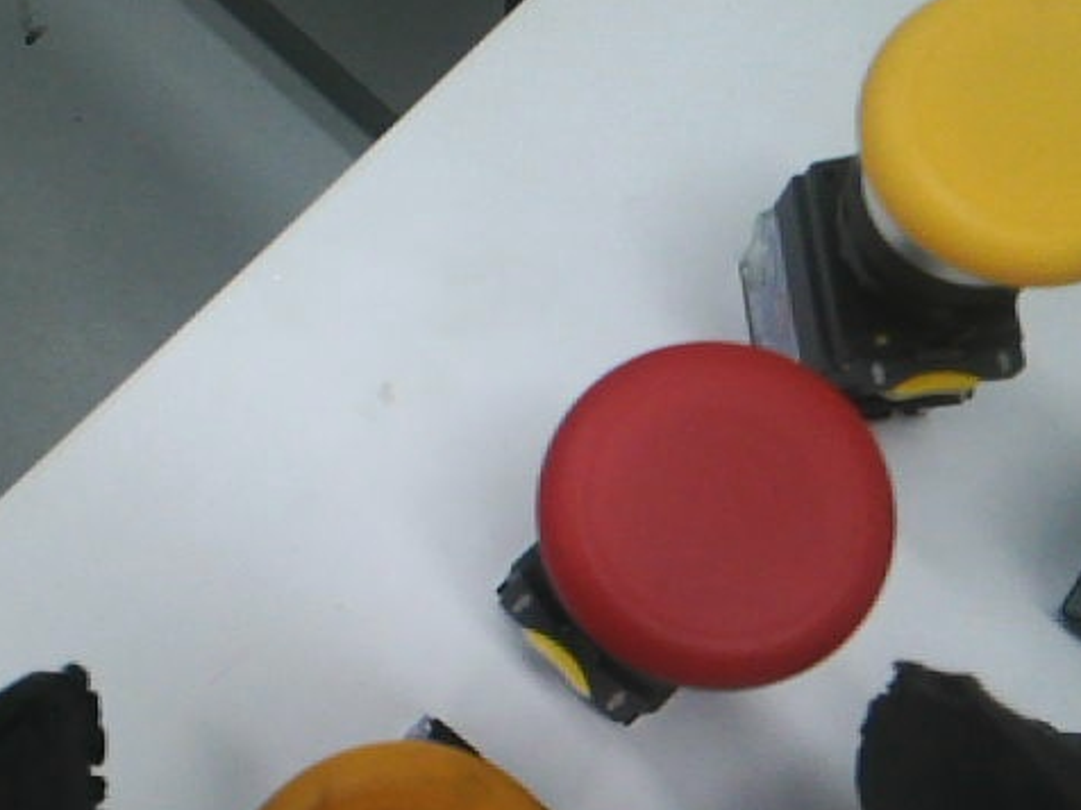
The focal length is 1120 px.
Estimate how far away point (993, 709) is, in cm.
10.4
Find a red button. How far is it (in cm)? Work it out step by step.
Pixel: (716, 504)
Opposite edges: (539, 515), (891, 515)
Apparent span = 891 - 539 = 352 px
True span ≈ 3.7 cm
Depth = focal length × true span / apparent span = 1120 × 3.7 / 352 = 11.8 cm
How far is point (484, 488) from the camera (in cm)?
19.5
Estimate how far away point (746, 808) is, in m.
0.18
